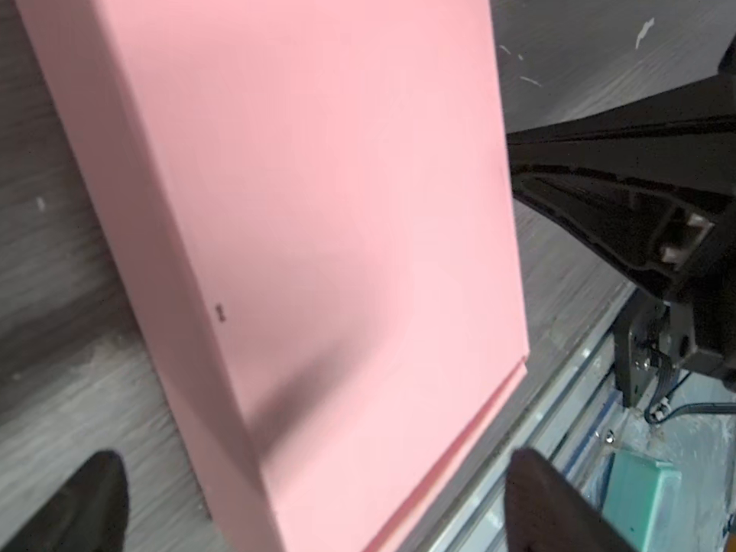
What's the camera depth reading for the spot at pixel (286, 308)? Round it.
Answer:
10 cm
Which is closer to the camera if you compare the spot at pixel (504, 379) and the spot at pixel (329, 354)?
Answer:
The spot at pixel (329, 354)
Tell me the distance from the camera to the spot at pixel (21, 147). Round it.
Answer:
10 cm
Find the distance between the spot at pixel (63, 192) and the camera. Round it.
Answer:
10 cm
